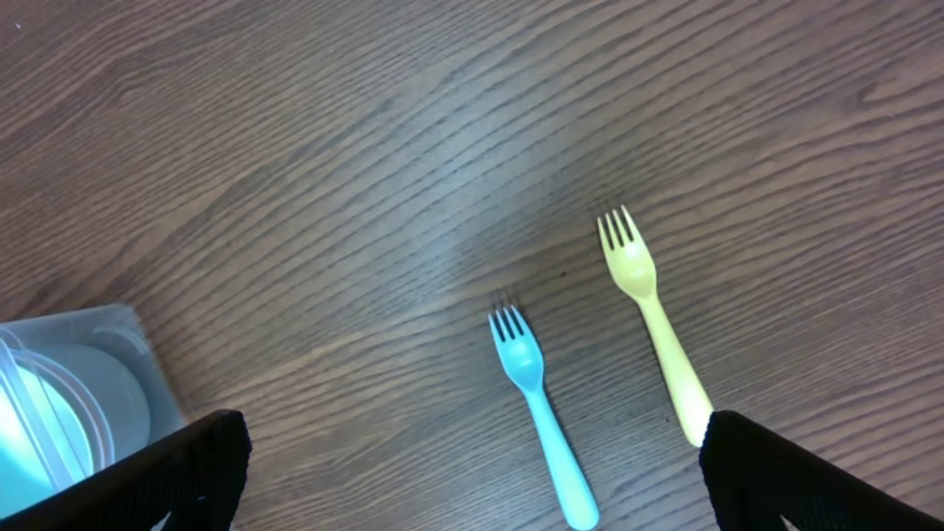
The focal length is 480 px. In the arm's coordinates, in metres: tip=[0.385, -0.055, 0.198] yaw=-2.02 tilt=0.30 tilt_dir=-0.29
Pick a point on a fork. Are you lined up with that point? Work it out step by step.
Fork: pixel (516, 344)
Where the gripper would land: (486, 276)
Gap right in the image ≈ 0.020 m
Gap up in the image ≈ -0.041 m
Image right, in the arm's axes = (cos(yaw), sin(yaw)) = (cos(-2.02), sin(-2.02)) = (-0.434, -0.901)
Image up, in the arm's axes = (-sin(yaw), cos(yaw)) = (0.901, -0.434)
Move = gap right × image right + gap up × image up = 0.020 × (-0.434, -0.901) + (-0.041) × (0.901, -0.434) = (-0.046, 0.000) m
New position = tip + move = (0.385, -0.055) + (-0.046, 0.000) = (0.339, -0.055) m
Length of the move = √((-0.046)² + 0.000²) = 0.046 m
Lined up (within 0.02 m)? 0.046 ≥ 0.02, so no
